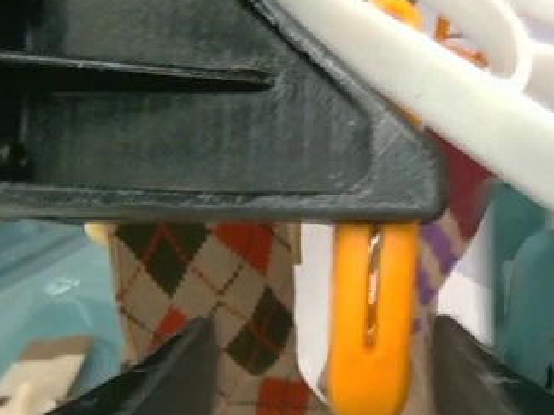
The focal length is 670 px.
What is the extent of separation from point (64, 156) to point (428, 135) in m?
0.062

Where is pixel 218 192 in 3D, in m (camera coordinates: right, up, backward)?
(-0.010, 0.002, -0.114)

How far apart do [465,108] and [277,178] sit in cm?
3.3

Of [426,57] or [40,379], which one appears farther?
[40,379]

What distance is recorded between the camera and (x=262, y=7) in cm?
11.3

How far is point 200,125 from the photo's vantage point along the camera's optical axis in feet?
0.379

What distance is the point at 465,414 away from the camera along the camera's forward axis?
101 millimetres

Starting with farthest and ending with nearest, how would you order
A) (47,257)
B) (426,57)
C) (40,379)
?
(47,257) > (40,379) > (426,57)

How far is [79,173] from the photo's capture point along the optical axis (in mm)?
119

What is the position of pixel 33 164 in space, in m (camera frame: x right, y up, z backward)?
(-0.042, 0.007, -0.121)

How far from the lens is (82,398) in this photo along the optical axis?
97mm

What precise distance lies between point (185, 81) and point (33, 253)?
2.110 feet

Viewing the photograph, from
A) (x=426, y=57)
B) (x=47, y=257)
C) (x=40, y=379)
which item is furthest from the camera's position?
(x=47, y=257)

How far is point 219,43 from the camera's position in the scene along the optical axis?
11.6 centimetres

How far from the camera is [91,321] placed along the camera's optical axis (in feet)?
2.122

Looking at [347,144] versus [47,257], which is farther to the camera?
[47,257]

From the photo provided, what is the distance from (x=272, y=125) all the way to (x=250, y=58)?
0.012 meters

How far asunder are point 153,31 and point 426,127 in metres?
0.049

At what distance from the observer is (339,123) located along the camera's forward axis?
0.111 metres

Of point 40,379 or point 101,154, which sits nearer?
point 101,154

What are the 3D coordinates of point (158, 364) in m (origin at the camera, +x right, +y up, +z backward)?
(-0.019, -0.026, -0.110)

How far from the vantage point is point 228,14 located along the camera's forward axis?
0.380 ft

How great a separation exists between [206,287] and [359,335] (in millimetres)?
141
